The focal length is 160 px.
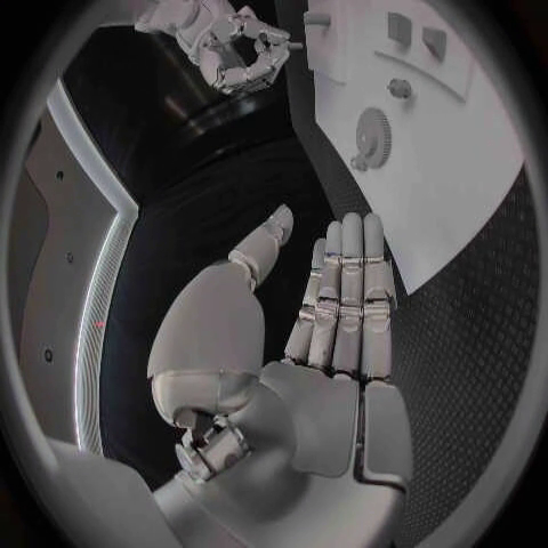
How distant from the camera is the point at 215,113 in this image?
878mm

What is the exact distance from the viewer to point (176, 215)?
1128 mm

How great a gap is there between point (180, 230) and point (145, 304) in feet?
1.73

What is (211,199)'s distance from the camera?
1.07 meters

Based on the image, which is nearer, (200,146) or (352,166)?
(352,166)

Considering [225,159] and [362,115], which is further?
[225,159]

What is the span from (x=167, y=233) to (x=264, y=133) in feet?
3.41

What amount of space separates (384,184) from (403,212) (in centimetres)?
4.2

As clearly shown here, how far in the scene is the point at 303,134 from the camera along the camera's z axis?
0.46 metres

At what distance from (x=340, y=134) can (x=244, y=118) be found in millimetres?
1137

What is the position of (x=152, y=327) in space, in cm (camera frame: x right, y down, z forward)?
(-82.0, 28.0, 82.2)

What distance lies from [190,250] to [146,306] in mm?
488

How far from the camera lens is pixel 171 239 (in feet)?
3.42

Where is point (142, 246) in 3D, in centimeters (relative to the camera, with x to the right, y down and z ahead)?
(-127.1, -21.8, 115.0)

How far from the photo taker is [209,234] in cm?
94.6

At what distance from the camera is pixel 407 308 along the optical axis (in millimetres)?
161

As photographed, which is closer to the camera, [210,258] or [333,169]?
[333,169]

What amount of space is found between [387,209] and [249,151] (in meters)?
1.33

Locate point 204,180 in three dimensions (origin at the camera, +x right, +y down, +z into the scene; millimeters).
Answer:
(-617, -653, 1184)

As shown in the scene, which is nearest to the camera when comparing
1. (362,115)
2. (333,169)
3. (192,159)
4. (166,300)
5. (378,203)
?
(362,115)

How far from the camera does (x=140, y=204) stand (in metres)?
1.39

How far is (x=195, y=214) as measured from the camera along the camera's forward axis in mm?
1057

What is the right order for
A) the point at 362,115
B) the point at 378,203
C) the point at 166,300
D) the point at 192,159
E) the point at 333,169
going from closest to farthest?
the point at 362,115 → the point at 378,203 → the point at 333,169 → the point at 166,300 → the point at 192,159
